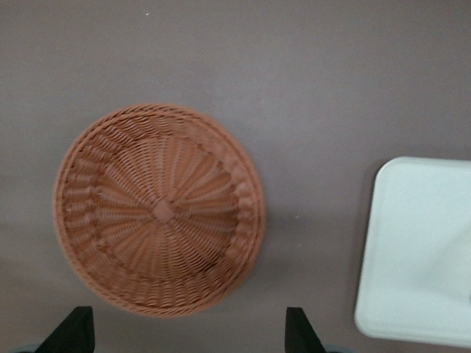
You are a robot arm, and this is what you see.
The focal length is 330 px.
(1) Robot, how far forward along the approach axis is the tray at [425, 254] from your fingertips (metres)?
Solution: About 0.298 m
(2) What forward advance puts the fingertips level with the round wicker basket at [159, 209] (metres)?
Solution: About 0.324 m
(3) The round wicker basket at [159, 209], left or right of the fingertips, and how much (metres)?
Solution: Left: 0.070 m
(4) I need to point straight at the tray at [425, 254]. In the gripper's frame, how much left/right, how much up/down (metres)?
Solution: Right: 0.316 m / down: 0.067 m
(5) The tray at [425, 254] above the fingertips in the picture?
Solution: Yes
